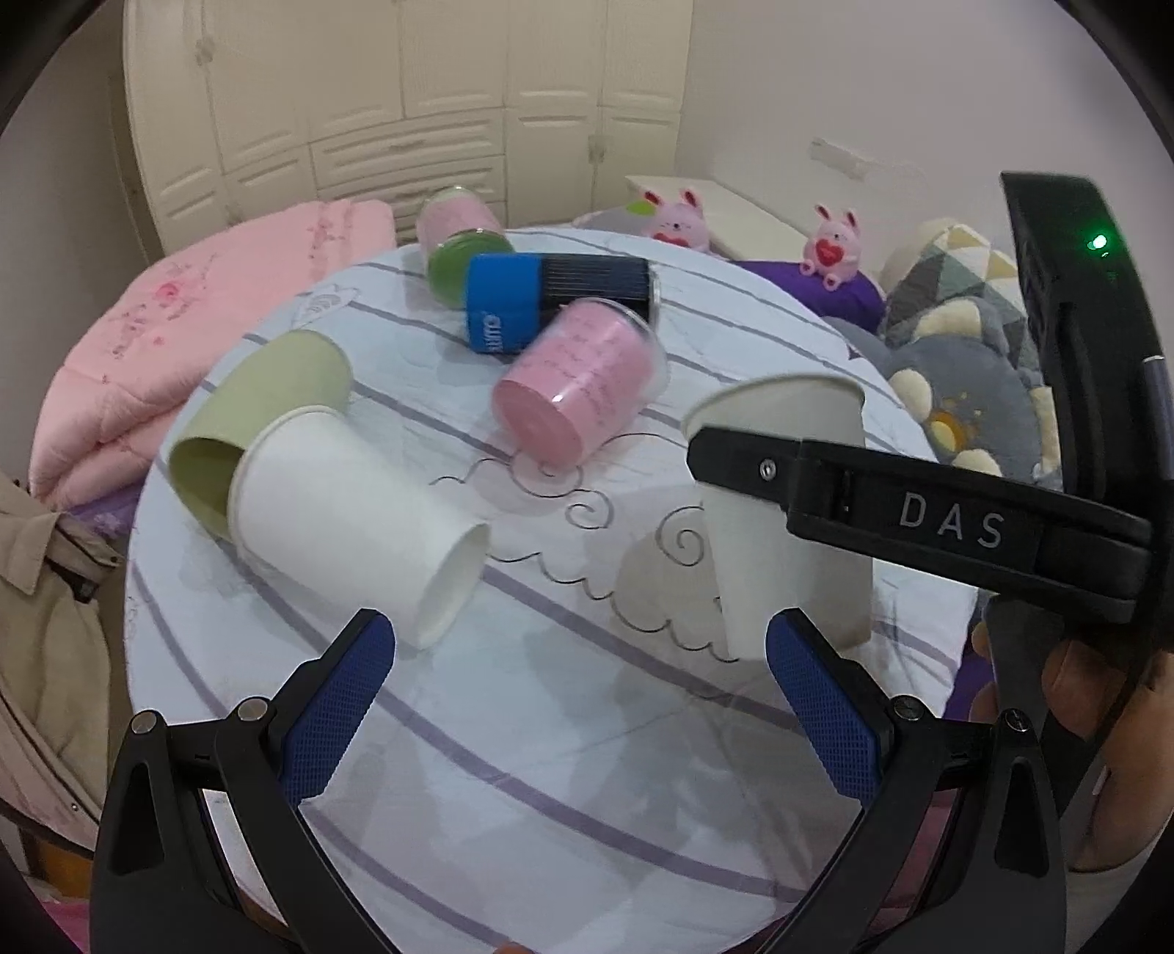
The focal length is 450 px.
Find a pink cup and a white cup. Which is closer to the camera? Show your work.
Pink cup: at (596, 365), depth ≈ 19.6 cm
White cup: at (320, 505), depth ≈ 13.3 cm
Depths: 13.3 < 19.6
Closer to the camera: white cup
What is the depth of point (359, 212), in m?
1.074
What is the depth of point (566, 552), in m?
0.193
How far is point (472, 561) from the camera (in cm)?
16.6
